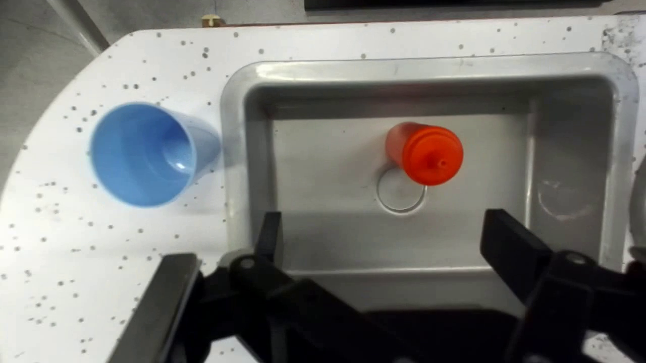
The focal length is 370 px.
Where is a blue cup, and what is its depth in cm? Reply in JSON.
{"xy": [142, 154], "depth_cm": 21.1}
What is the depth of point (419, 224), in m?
0.302
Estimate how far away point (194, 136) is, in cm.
17.6
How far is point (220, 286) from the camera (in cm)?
10.8
